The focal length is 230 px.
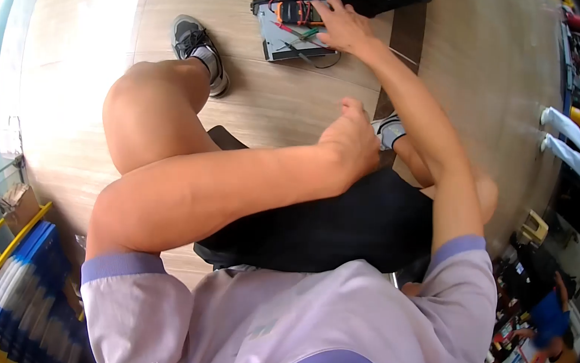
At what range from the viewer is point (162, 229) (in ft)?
0.536

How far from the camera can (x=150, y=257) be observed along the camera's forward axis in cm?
17.4

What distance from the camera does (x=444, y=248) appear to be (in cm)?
22.3

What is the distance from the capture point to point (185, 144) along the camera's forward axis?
194 mm

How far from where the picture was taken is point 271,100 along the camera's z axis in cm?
63.0

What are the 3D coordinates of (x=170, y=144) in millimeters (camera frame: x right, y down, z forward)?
(-106, -34, 183)

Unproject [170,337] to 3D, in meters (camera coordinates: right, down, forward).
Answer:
(-0.099, 0.133, 0.140)

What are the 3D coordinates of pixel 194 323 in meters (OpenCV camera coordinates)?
(-0.099, 0.150, 0.192)

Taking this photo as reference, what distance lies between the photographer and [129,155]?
17.2cm

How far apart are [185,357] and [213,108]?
599mm

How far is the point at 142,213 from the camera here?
160 mm

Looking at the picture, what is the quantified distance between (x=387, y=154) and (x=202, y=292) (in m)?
0.635

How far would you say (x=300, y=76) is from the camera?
0.629 m

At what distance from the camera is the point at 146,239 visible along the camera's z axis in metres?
0.160
